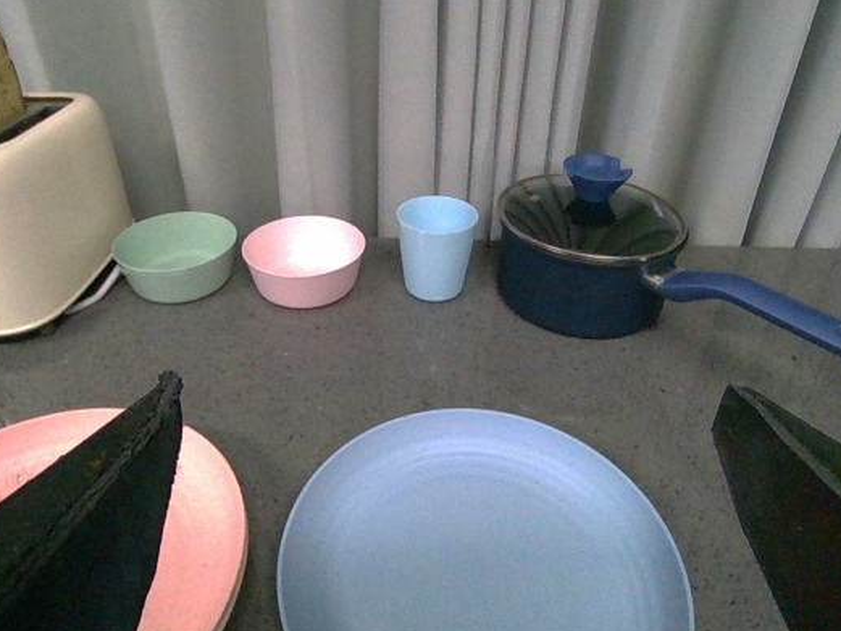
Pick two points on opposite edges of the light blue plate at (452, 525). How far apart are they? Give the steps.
Actual span ≈ 21.7 cm
Edge pixels: (288, 524), (662, 524)
Apparent span = 662 - 288 = 374 px
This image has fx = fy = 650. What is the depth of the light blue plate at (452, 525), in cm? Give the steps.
Depth = focal length × actual span / apparent span = 650 × 21.7 / 374 = 37.7 cm
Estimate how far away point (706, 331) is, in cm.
57.6
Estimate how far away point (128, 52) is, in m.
0.661
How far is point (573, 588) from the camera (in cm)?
36.1
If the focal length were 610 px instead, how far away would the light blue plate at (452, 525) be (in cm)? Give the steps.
Depth = focal length × actual span / apparent span = 610 × 21.7 / 374 = 35.4 cm
